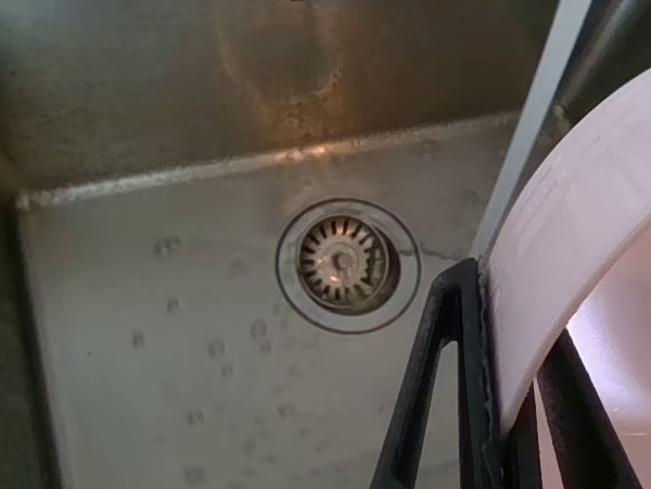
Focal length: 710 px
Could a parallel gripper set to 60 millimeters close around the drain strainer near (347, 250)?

No.

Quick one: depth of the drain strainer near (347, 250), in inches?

Approx. 23.0 inches.

